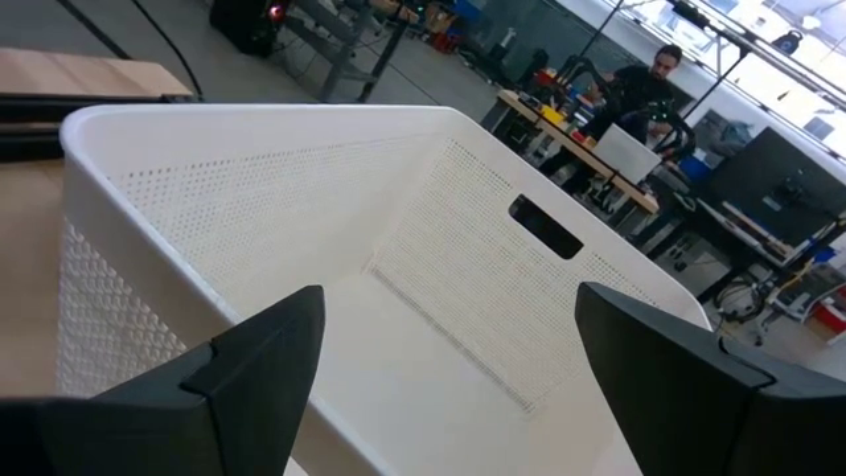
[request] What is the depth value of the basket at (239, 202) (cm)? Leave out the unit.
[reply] 22
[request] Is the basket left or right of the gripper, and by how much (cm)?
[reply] 11 to the left
